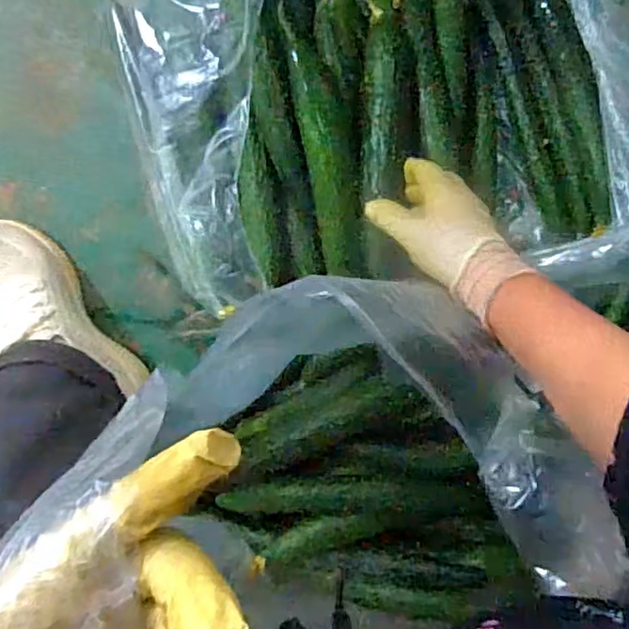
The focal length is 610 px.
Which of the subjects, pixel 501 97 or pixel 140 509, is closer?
pixel 140 509

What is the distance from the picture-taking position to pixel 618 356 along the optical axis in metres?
0.349

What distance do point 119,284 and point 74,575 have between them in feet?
1.610

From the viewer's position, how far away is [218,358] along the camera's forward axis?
0.551 meters

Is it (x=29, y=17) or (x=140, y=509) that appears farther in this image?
(x=29, y=17)

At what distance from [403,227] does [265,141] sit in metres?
0.154

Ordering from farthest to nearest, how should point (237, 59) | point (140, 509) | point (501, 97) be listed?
point (501, 97) > point (237, 59) > point (140, 509)

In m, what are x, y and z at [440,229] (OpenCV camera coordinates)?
(0.098, -0.067, 0.451)

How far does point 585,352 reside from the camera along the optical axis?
1.187 ft

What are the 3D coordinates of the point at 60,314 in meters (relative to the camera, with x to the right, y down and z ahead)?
(-0.236, -0.005, 0.633)

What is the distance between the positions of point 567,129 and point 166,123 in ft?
1.280

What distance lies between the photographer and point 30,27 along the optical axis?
2.203 ft

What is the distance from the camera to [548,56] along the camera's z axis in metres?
0.572

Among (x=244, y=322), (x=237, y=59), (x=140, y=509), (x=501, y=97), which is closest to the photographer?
(x=140, y=509)

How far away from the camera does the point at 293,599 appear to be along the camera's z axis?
0.566 metres

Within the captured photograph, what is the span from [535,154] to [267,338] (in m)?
0.341

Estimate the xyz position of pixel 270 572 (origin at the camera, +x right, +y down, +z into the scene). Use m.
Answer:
(-0.032, 0.221, 0.568)

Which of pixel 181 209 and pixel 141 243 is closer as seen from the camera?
pixel 181 209

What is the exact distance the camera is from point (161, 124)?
517 millimetres

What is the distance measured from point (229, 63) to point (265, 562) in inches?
16.79

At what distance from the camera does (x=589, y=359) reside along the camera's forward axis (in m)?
0.359

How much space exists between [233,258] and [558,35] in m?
0.391

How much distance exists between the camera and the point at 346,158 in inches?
20.93
